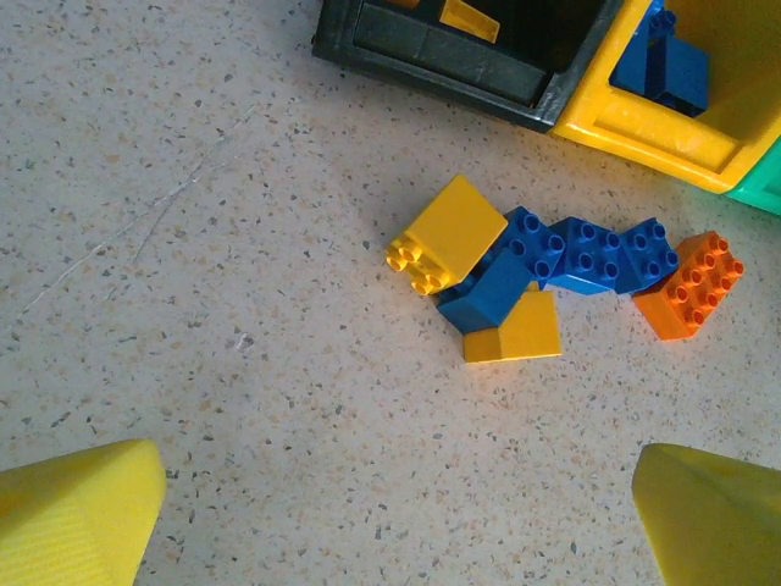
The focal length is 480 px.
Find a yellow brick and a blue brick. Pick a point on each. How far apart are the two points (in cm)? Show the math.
Yellow brick: pixel (452, 232), depth ≈ 20.0 cm
Blue brick: pixel (486, 293), depth ≈ 20.0 cm
Gap across the image ≈ 2.9 cm
Depth gap = 20.0 - 20.0 = 0.0 cm
Straight-line distance = √(gap across the image² + depth gap²) = √(2.9² + 0.0²) = 2.9 cm
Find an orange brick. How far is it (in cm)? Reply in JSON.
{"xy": [692, 283], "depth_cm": 25.5}
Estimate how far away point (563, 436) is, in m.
0.24
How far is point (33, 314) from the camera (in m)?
0.17
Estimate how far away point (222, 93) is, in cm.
21.0
